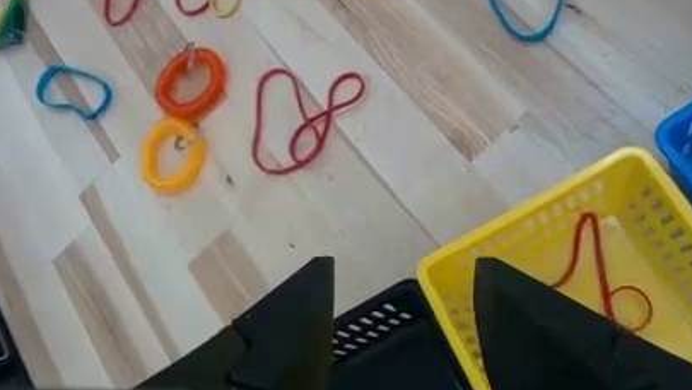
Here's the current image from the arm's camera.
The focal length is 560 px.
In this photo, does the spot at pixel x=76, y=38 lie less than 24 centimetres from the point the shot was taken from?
no
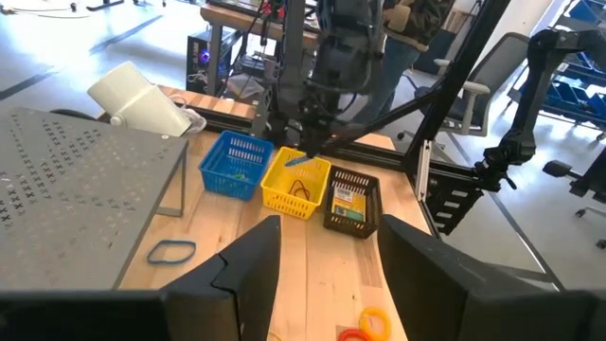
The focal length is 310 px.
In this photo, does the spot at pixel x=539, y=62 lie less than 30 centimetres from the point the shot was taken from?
no
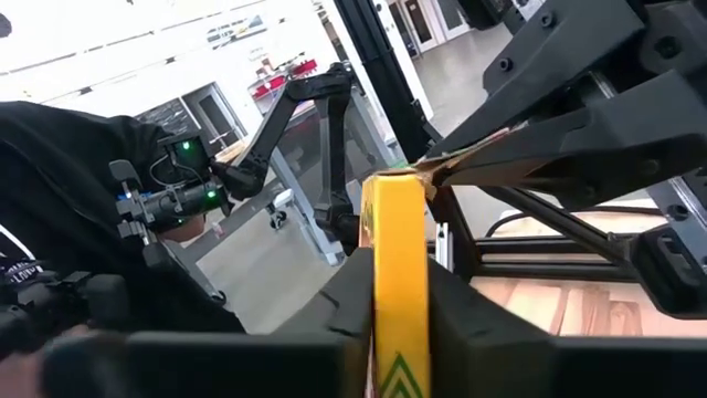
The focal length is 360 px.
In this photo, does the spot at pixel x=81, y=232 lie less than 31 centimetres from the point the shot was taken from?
no
